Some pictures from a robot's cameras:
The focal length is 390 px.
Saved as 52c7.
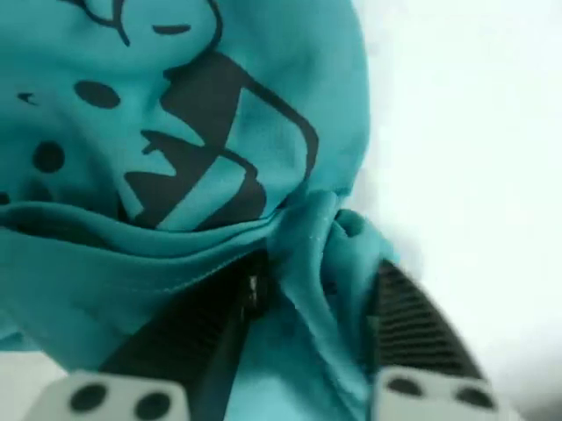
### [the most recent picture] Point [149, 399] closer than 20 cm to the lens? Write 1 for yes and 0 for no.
1

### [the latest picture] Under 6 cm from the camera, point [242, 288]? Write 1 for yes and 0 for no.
0

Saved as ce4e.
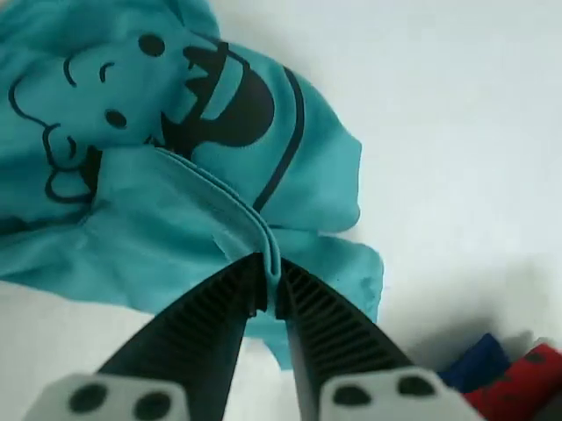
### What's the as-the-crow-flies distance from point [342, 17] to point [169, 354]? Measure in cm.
21.8 cm

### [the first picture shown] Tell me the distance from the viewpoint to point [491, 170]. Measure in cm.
14.1 cm

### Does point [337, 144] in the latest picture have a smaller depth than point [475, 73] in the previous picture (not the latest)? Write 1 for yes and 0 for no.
0

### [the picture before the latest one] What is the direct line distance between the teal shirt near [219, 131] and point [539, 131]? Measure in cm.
10.8 cm

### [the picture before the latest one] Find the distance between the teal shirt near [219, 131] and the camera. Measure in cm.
11.9 cm

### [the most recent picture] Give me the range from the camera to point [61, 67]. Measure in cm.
19.3 cm

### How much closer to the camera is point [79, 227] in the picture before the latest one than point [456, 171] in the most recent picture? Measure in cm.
13.0 cm

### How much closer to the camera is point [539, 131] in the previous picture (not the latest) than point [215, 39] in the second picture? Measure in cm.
6.6 cm

